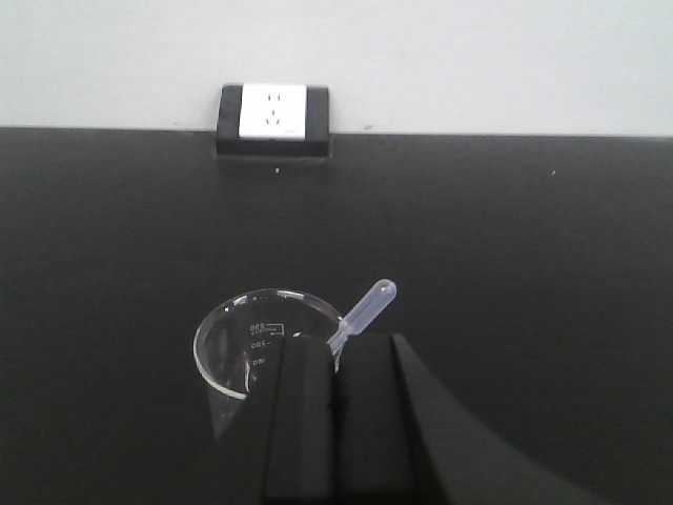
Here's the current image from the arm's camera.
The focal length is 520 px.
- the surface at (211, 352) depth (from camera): 27 cm
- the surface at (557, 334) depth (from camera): 41 cm
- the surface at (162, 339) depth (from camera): 40 cm
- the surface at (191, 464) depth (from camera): 31 cm
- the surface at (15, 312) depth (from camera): 42 cm
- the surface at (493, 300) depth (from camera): 45 cm
